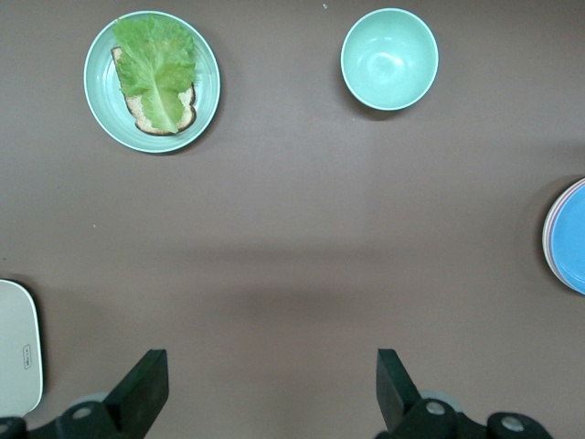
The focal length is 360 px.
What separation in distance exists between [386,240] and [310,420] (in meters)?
0.340

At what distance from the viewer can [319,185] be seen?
55.8cm

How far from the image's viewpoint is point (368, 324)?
0.588m

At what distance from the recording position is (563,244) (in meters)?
0.552

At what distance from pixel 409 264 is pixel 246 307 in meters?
0.277

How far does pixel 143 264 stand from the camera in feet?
1.890

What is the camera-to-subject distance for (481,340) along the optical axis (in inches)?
23.33

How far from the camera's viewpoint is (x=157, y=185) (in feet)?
1.832

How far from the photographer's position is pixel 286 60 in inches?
20.98

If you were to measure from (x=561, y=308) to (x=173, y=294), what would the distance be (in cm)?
64.6

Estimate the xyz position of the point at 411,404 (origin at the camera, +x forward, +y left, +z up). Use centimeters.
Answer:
(11.2, -3.7, -5.8)

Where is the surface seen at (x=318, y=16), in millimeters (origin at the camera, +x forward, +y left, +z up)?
(524, -34, 309)

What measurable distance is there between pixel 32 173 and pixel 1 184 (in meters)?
0.054

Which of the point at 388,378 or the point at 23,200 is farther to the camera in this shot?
the point at 23,200

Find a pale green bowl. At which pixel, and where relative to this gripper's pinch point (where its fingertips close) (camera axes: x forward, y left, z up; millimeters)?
(389,58), offset (355, -149, 305)

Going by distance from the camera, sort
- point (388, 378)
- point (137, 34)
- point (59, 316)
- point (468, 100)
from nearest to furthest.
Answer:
point (388, 378) → point (137, 34) → point (468, 100) → point (59, 316)

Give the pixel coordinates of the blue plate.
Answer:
[574, 240]

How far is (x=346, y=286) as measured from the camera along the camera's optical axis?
0.579 metres
